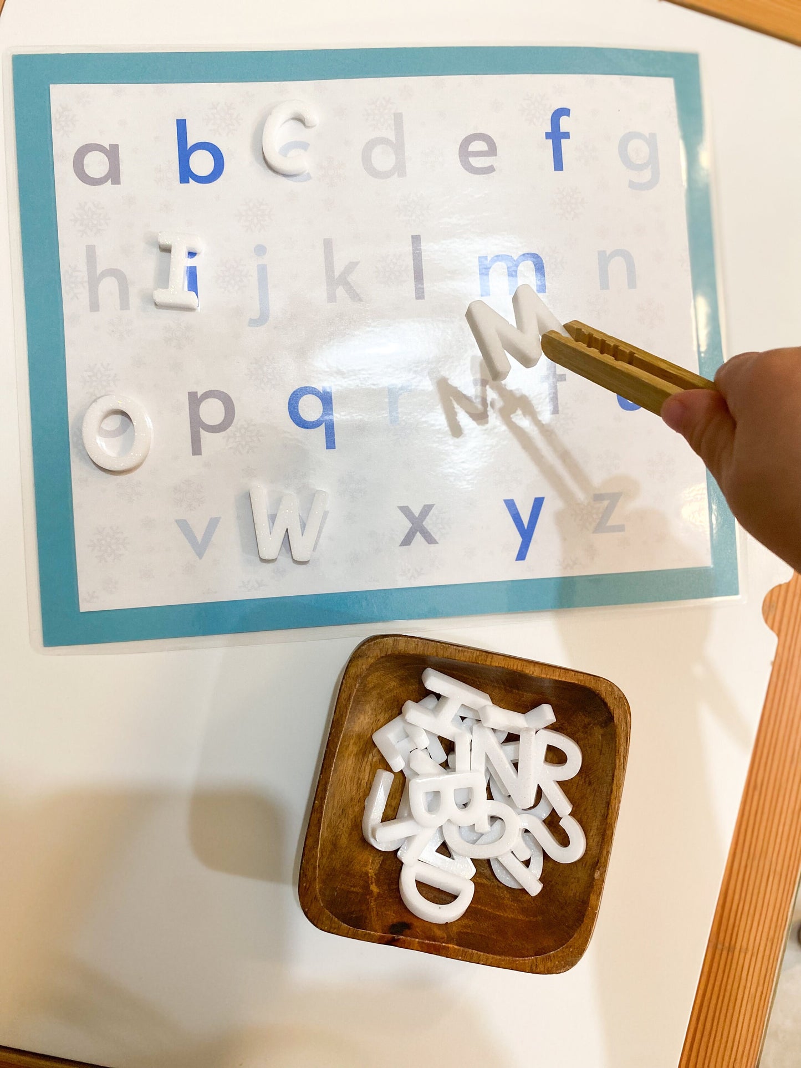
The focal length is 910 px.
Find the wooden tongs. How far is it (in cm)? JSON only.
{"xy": [620, 366], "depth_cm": 28.7}
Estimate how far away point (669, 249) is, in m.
0.386
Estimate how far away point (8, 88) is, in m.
0.362
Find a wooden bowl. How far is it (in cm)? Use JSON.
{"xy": [494, 906], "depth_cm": 35.5}
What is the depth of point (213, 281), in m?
0.367
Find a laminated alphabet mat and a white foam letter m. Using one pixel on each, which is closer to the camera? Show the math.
Laminated alphabet mat: pixel (355, 336), depth ≈ 37.2 cm
White foam letter m: pixel (509, 335), depth ≈ 33.7 cm
Depths: 33.7 < 37.2
Answer: white foam letter m
